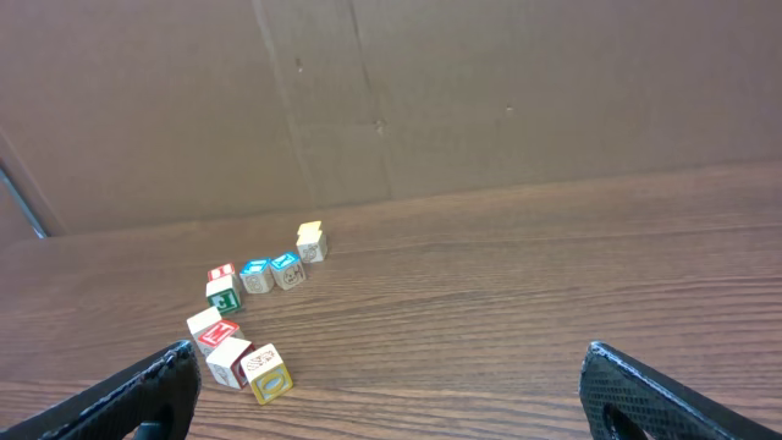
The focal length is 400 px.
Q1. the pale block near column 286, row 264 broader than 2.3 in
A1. no

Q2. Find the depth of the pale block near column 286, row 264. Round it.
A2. Somewhere near 18 in.

